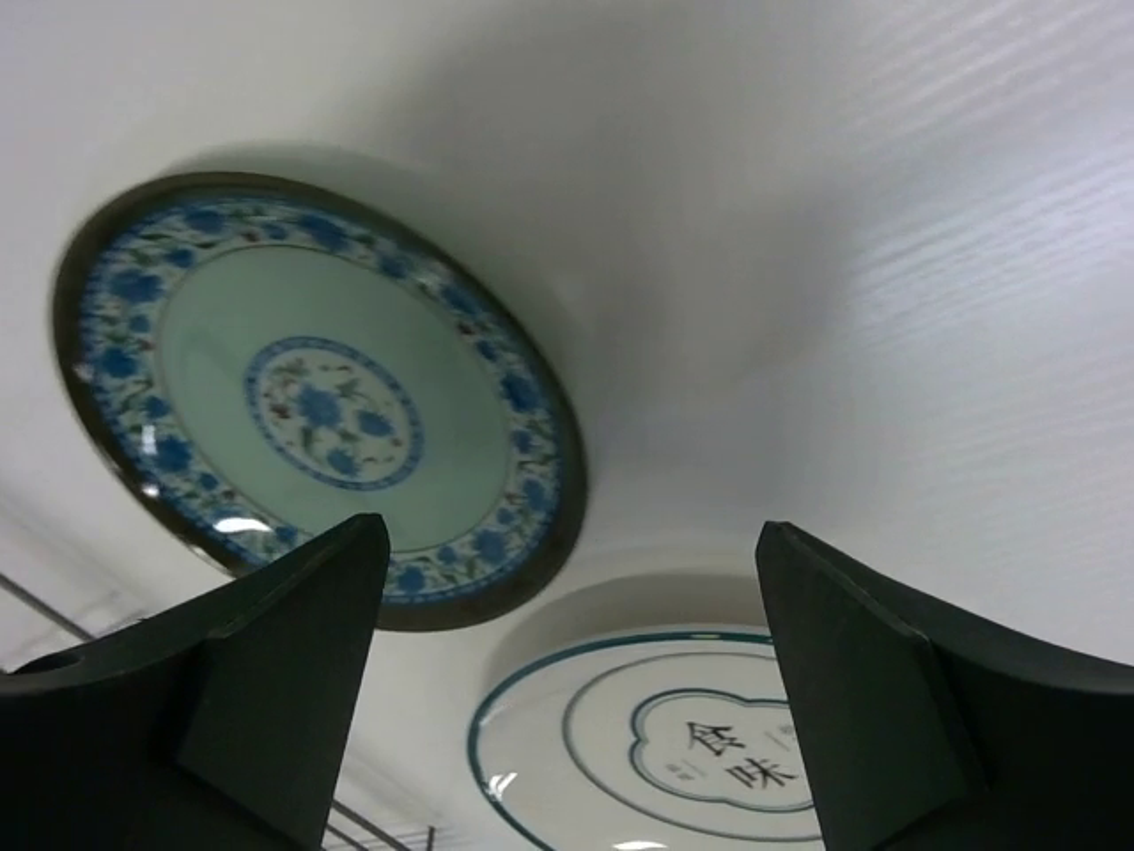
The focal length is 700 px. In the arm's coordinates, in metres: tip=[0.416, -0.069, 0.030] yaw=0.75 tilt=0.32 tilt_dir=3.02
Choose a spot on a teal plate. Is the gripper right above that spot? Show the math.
Teal plate: pixel (286, 367)
Going straight down, the gripper lands at: (602, 425)
Error right in the image ≈ -0.088 m
Error up in the image ≈ 0.008 m
Image right, in the arm's axes = (cos(yaw), sin(yaw)) = (cos(0.75), sin(0.75)) = (0.732, 0.682)
Image up, in the arm's axes = (-sin(yaw), cos(yaw)) = (-0.682, 0.732)
Move = error right × image right + error up × image up = -0.088 × (0.732, 0.682) + 0.008 × (-0.682, 0.732) = (-0.070, -0.054) m
Goal = tip + move = (0.416, -0.069) + (-0.070, -0.054) = (0.346, -0.123) m
Length of the move = √((-0.070)² + (-0.054)²) = 0.088 m
Lined up (within 0.02 m)? 0.088 ≥ 0.02, so no
